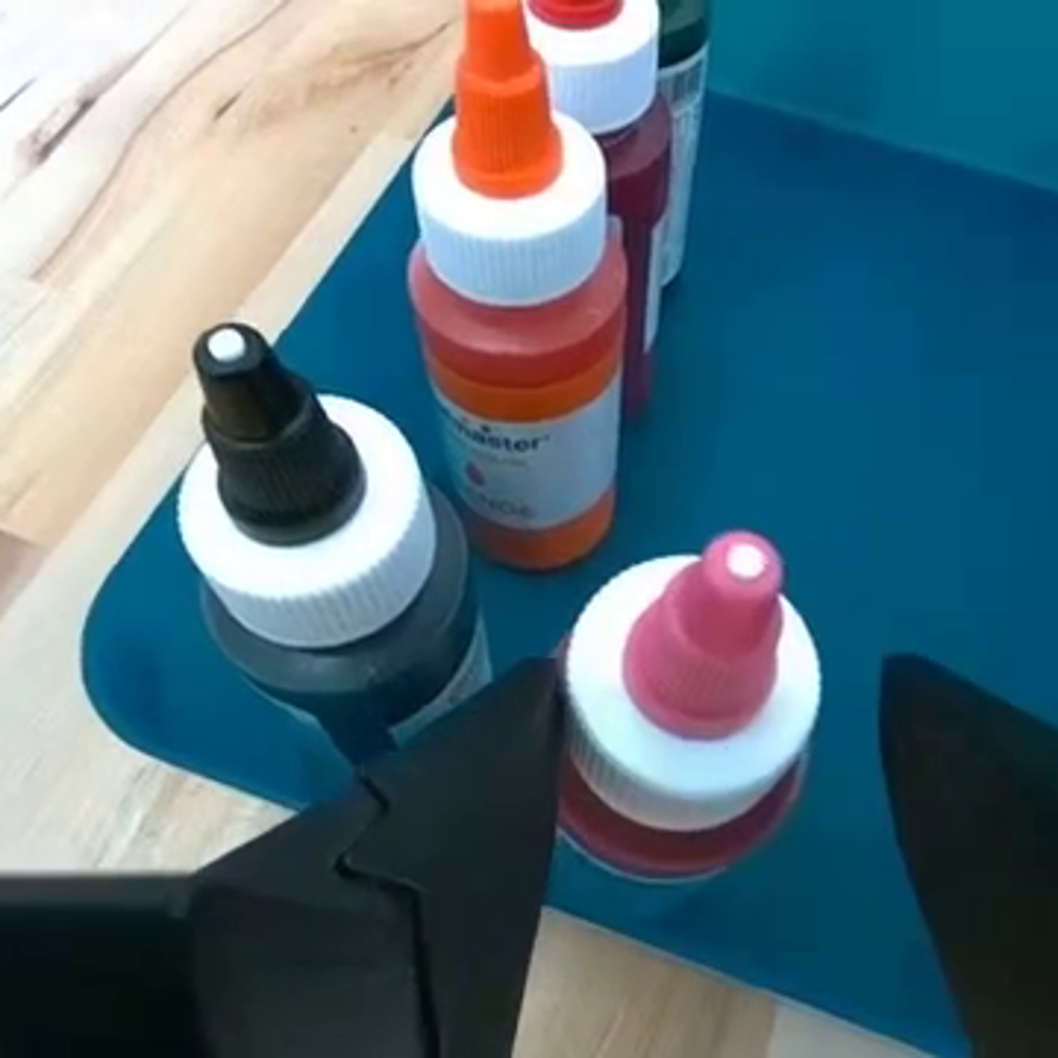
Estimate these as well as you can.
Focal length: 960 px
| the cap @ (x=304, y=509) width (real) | 0.029 m |
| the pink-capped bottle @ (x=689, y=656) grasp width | 0.026 m |
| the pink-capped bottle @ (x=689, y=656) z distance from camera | 0.089 m |
